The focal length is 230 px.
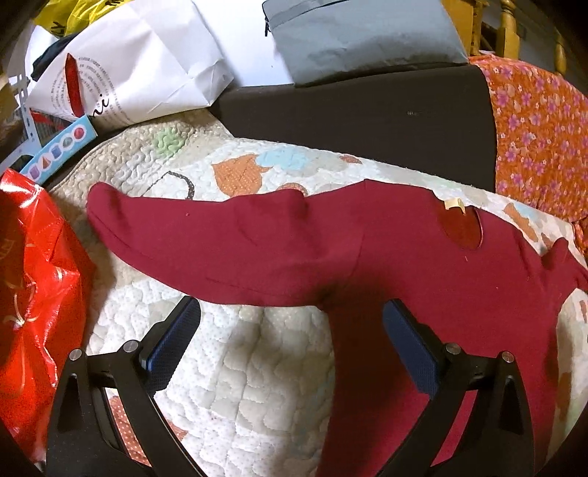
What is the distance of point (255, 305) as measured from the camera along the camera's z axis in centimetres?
19.8

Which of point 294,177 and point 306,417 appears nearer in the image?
point 306,417

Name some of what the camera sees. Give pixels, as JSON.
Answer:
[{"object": "crinkly red plastic bag", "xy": [33, 294]}]

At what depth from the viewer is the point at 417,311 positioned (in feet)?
0.61

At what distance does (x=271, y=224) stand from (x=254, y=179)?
4.60 inches

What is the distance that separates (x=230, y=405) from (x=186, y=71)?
1.692 ft

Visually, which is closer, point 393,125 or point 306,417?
point 306,417

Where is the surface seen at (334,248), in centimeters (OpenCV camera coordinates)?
(4.5, 0.8, 22.9)

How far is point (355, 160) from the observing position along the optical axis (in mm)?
374

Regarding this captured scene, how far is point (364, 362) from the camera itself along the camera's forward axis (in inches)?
6.34

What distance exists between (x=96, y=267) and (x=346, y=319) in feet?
0.97

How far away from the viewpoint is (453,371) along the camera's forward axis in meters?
0.05

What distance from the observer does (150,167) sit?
13.40 inches

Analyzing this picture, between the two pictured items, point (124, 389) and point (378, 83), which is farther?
point (378, 83)

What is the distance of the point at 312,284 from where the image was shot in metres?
0.20

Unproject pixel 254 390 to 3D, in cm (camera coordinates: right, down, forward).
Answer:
(-2.9, 12.3, 15.5)

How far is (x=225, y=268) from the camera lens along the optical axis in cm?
21.3

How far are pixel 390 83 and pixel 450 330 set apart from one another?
1.212 ft
